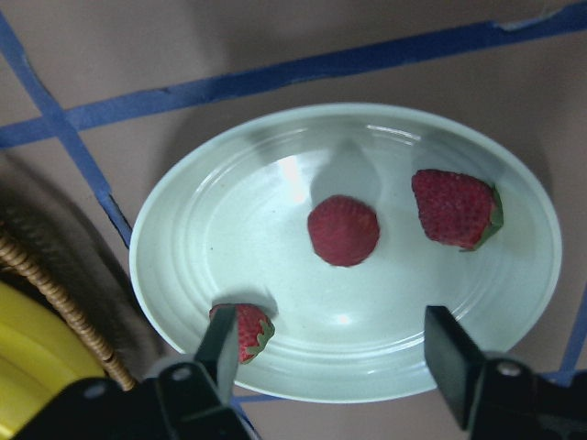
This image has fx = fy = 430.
If the jaws kept going straight ahead, would they pass within 3 centimetres of the strawberry at (459, 206)? Answer yes or no.
No
